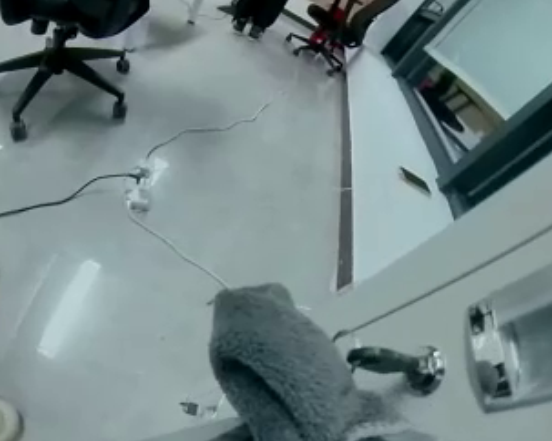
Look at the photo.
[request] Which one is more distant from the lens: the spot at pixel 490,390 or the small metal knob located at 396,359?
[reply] The small metal knob located at 396,359
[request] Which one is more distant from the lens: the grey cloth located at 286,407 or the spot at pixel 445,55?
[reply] The spot at pixel 445,55
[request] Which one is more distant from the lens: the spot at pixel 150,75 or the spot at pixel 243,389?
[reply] The spot at pixel 150,75
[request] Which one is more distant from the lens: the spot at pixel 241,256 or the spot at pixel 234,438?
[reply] The spot at pixel 241,256
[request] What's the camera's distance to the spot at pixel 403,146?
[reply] 49.4 in
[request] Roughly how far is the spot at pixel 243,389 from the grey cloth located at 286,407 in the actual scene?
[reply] 0.7 in
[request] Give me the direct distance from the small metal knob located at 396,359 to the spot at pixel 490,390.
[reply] 1.4 in
